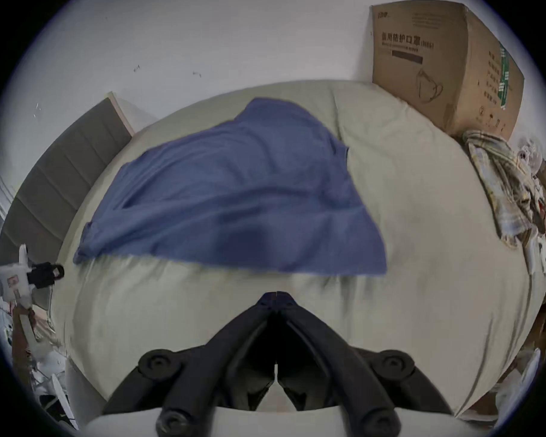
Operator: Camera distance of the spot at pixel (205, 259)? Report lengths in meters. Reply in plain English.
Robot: From the lens, the spot at pixel (205, 259) is about 0.178 m away.
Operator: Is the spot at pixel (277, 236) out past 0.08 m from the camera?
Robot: yep
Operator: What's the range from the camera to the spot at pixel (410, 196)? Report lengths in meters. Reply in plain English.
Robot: The spot at pixel (410, 196) has a depth from the camera of 0.190 m.
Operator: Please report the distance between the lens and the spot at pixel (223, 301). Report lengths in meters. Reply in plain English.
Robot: The distance between the lens and the spot at pixel (223, 301) is 0.156 m.
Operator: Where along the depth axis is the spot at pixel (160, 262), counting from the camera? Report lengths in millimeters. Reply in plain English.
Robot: The depth of the spot at pixel (160, 262) is 193 mm.
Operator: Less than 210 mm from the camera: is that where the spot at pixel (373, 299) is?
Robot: yep
